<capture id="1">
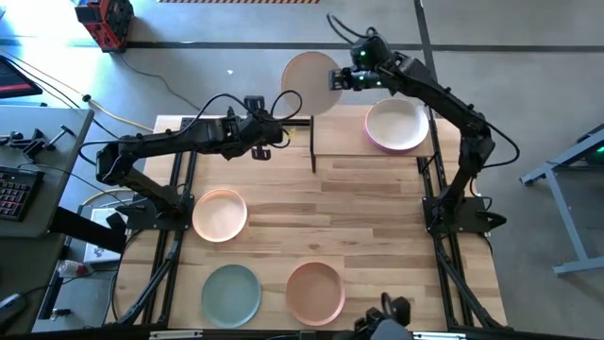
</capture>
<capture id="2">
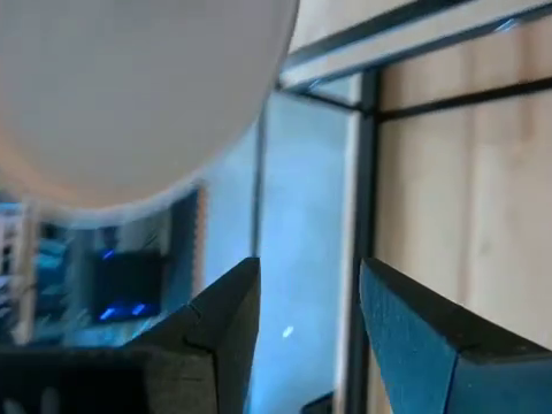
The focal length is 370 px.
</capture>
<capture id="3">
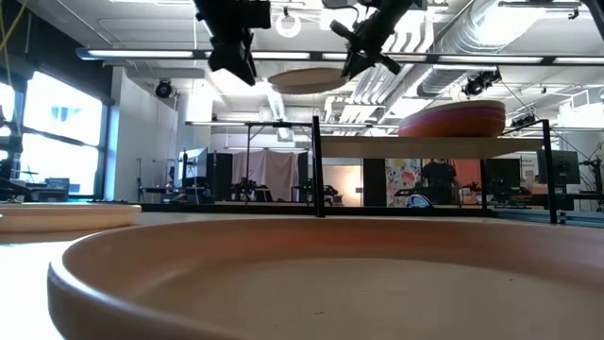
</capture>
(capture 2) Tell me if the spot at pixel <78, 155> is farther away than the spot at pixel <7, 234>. No
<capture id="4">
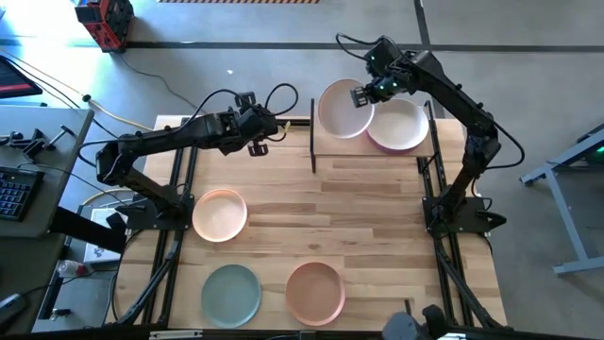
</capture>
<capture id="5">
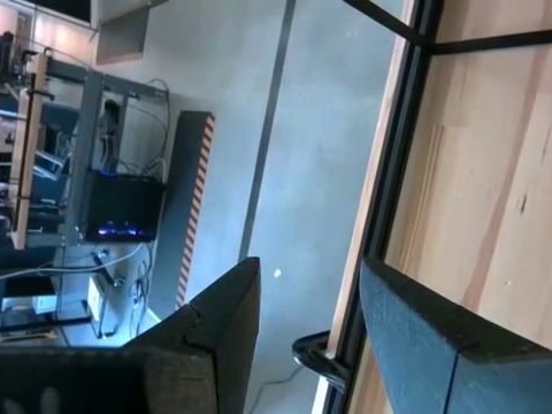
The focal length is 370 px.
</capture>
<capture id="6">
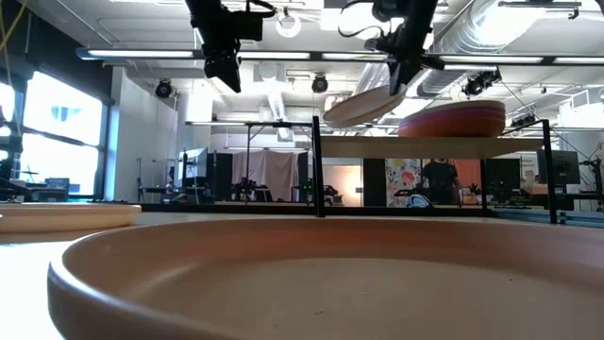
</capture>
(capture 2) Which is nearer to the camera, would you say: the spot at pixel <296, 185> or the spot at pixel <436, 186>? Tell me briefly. That would be the spot at pixel <436, 186>.
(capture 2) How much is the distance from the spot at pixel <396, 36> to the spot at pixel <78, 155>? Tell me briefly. About 18.8 cm apart.
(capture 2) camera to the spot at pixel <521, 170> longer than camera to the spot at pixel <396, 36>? Yes
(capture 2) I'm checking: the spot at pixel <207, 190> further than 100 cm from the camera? Yes
